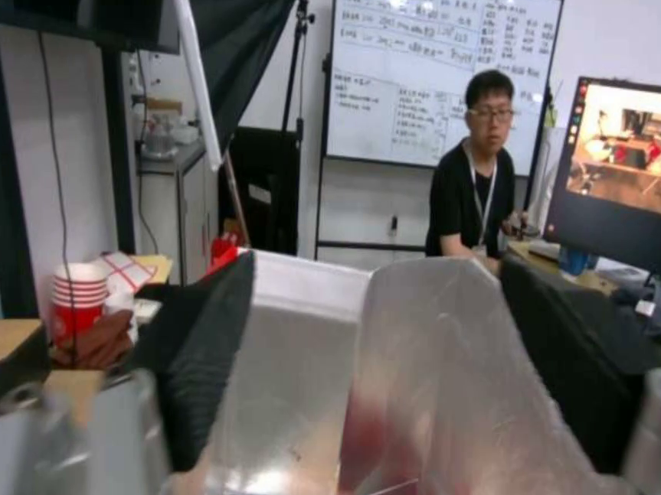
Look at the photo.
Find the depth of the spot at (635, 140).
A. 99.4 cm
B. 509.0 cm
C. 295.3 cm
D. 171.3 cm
A.
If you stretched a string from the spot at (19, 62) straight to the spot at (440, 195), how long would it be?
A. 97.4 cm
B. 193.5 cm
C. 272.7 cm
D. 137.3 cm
D.
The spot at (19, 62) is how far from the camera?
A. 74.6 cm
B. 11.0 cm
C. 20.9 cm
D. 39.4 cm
A.
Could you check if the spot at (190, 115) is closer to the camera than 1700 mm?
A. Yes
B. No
B.
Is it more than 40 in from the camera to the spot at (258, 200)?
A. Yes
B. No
A.
